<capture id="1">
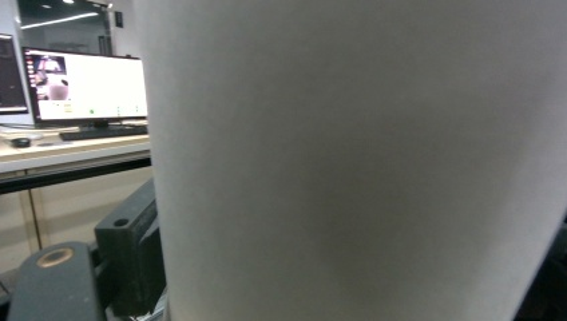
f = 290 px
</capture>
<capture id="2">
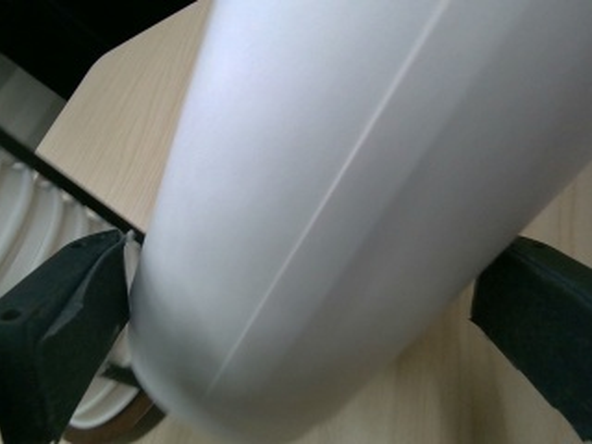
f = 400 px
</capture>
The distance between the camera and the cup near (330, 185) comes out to 0.05m.
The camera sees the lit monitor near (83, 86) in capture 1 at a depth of 1.48m.
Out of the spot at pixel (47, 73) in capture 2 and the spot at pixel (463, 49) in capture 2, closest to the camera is the spot at pixel (463, 49) in capture 2.
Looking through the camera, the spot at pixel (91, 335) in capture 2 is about 0.07m away.
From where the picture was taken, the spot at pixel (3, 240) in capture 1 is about 1.17m away.
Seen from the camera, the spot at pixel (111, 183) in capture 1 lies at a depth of 1.47m.
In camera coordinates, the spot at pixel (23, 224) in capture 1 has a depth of 1.21m.
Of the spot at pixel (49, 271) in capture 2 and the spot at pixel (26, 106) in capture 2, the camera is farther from the spot at pixel (26, 106) in capture 2.
